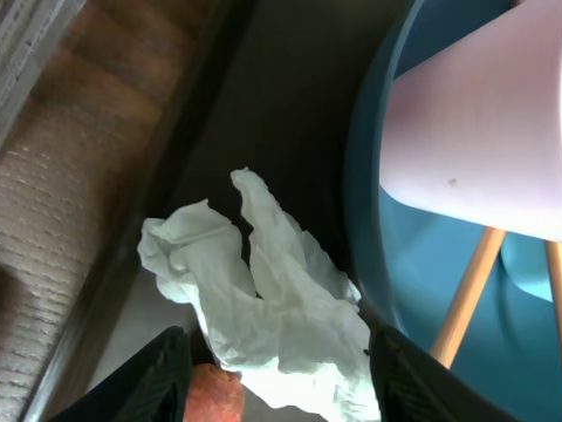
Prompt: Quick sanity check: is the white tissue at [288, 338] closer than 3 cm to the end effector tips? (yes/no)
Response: yes

